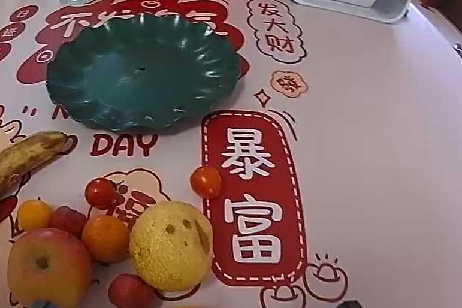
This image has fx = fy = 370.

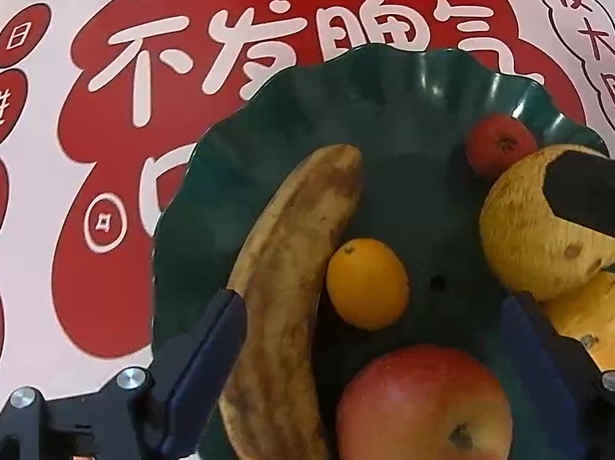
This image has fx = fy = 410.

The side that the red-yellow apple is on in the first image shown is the left.
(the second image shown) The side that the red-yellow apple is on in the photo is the right.
